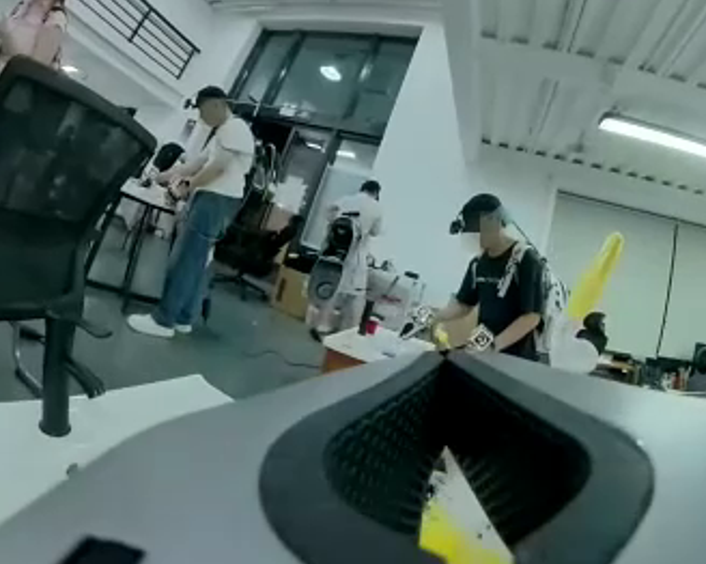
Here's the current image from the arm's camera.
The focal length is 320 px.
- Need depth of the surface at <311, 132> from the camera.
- 4.85 metres
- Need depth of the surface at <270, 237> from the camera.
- 3.78 metres
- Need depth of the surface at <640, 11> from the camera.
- 0.92 metres
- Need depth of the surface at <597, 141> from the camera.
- 2.52 metres
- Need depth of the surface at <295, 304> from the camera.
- 3.57 metres
